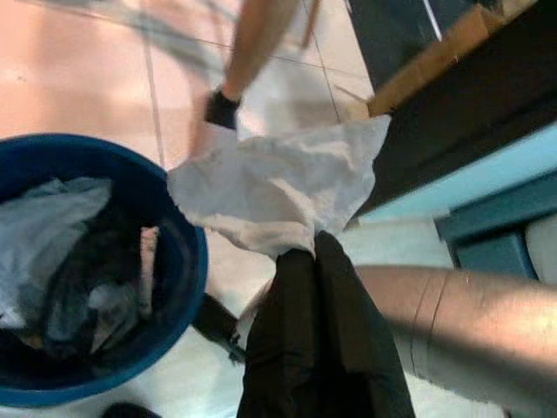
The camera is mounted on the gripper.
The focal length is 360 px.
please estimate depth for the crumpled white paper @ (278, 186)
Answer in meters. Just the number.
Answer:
0.11
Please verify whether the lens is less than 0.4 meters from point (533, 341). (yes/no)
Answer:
yes
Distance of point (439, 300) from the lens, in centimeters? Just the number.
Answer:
26
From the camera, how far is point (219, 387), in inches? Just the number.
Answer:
26
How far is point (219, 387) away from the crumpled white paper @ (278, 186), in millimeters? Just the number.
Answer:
662
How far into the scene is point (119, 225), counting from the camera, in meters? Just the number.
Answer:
0.51
